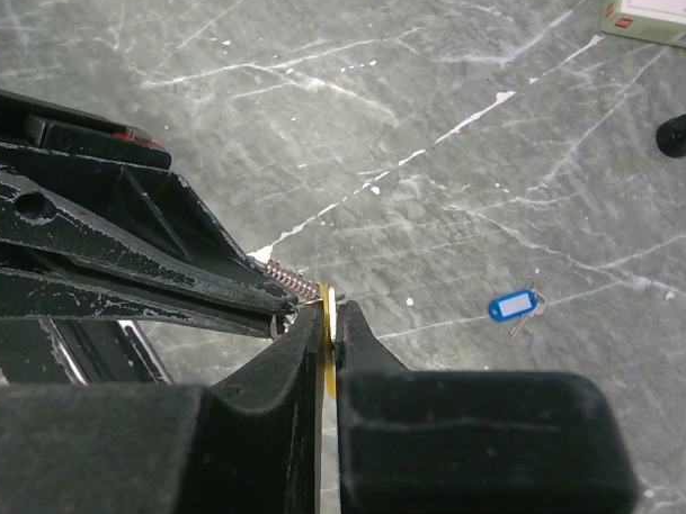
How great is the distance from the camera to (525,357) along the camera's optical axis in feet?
1.393

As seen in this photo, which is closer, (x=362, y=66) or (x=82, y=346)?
(x=82, y=346)

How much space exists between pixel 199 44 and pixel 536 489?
1.577ft

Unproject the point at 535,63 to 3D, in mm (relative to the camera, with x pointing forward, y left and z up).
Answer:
(444, -197, 199)

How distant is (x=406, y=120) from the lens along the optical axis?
43.4cm

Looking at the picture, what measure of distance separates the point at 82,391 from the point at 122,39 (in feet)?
1.609

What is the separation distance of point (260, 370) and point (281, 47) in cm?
41.8

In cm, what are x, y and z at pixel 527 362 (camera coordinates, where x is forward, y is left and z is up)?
(42.5, -17.9, -10.3)

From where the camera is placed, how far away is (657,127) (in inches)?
17.56

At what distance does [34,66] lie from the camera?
0.422 m

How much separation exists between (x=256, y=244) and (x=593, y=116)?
14.33 inches

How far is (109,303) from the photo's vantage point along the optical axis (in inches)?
5.38

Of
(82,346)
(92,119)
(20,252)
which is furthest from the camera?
(82,346)

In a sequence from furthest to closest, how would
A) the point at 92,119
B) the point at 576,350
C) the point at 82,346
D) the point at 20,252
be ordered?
the point at 576,350 > the point at 82,346 > the point at 92,119 > the point at 20,252

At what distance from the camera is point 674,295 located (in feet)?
1.429

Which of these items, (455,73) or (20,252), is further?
(455,73)

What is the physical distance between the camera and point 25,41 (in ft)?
1.388

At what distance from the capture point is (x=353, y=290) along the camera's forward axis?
1.382 ft

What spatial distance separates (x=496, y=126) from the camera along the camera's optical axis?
438 millimetres

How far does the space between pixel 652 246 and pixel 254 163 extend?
407mm

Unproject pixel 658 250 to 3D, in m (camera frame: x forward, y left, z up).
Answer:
(0.438, -0.320, 0.007)

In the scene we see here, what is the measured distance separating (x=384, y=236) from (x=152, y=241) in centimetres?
29.4
